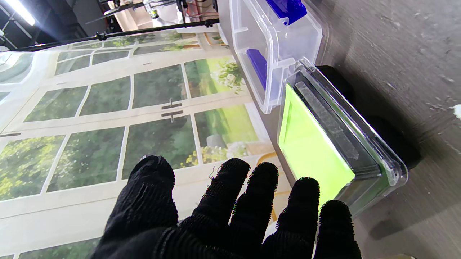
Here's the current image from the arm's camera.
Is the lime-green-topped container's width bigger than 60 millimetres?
Yes.
